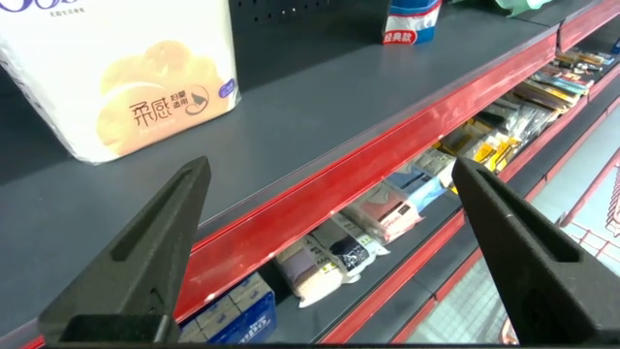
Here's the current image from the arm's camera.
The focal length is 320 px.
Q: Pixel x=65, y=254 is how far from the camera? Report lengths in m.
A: 0.199 m.
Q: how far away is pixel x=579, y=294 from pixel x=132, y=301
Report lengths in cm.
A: 9.7 cm.
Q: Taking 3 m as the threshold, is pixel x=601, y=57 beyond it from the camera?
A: No.
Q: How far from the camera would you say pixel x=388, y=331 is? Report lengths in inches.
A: 38.6 in.
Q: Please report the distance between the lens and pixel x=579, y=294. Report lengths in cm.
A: 6.7 cm.
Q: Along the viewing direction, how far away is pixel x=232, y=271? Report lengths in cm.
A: 22.2 cm.
